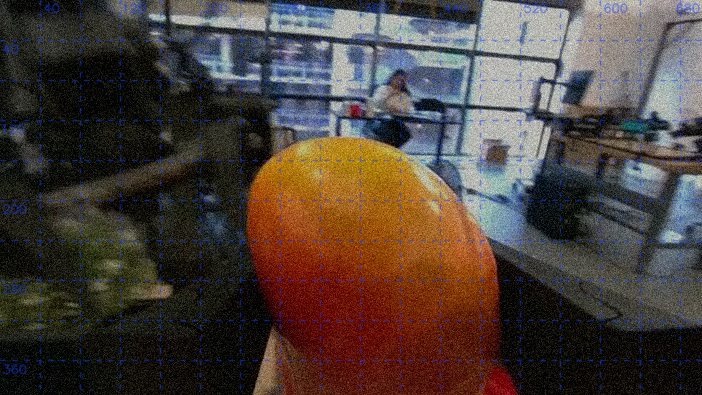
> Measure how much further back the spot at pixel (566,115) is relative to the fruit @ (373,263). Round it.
3.4 m
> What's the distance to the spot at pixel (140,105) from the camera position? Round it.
0.2 m
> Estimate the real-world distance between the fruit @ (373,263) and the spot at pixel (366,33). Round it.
4.8 m
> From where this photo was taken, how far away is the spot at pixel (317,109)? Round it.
4.5 m
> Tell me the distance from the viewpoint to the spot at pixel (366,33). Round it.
4.4 m
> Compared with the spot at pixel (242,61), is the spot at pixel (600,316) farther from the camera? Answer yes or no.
no
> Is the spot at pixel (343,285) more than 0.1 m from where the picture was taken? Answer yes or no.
no
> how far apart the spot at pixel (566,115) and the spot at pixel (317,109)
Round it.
2.8 m
